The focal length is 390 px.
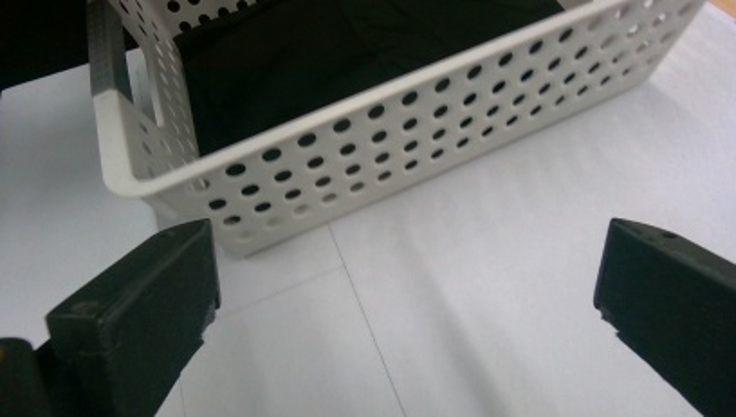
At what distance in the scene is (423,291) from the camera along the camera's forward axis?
0.192 m

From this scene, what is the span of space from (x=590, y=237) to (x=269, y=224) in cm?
16.1

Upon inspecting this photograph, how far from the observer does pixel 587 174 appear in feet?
0.705

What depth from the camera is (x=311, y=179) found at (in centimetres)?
17.7

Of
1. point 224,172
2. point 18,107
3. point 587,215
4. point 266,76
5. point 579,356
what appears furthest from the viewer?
point 18,107

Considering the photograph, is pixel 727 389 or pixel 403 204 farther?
pixel 403 204

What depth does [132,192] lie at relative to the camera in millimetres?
135

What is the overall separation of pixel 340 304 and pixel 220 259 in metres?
0.072

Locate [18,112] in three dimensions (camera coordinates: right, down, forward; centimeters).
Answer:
(-26.6, -7.3, 29.6)

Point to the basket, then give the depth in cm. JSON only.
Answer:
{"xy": [385, 129], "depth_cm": 16.7}

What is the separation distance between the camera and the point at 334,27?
27.8 centimetres

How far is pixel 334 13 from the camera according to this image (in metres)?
0.285

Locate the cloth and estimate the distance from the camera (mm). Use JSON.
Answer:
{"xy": [349, 37], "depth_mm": 272}

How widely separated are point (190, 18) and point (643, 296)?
32.3 cm

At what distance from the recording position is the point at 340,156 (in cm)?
17.1

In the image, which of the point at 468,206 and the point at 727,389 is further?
the point at 468,206

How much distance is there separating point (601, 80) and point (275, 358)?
22.2 cm

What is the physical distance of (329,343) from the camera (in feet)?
0.602

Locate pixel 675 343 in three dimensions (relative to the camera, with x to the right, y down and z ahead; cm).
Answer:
(5.8, 2.6, 7.3)
